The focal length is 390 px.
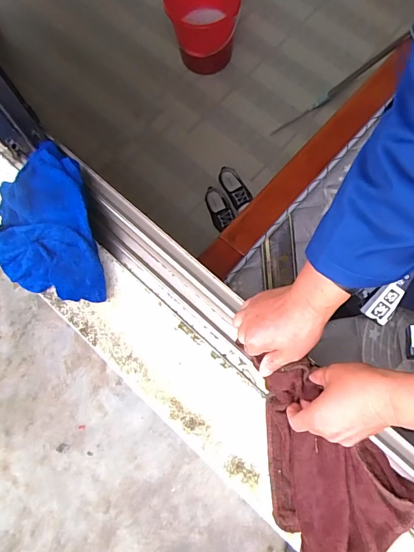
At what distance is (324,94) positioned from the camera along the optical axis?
5.475 ft

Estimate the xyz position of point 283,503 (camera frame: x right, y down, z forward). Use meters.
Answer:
(0.086, 0.257, 0.422)

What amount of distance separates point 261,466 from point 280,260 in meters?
0.68

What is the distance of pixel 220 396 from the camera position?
1.515 ft

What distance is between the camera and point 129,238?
52.9 cm

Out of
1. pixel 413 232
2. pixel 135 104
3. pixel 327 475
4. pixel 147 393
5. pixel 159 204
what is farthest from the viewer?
pixel 135 104

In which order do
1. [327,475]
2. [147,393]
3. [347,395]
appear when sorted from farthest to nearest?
[147,393]
[327,475]
[347,395]

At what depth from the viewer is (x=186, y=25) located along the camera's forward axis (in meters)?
1.59

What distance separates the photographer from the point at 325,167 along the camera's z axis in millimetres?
1121

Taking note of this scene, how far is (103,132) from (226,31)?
657 millimetres

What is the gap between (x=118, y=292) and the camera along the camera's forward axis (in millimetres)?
512

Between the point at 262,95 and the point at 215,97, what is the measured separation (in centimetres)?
20.7

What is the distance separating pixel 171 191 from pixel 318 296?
134.6 cm

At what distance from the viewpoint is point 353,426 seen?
0.34 metres

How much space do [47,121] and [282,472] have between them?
170.8 centimetres

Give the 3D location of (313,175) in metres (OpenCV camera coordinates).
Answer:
(0.307, -0.288, 1.114)

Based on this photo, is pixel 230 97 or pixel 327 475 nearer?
pixel 327 475

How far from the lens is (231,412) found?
1.499ft

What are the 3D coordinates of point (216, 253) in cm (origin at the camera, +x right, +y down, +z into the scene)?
(2.6, -6.0, 104.2)

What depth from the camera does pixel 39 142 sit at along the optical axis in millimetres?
548

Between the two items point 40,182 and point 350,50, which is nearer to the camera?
point 40,182

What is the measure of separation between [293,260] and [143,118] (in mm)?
1085

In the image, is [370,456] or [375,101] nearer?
[370,456]
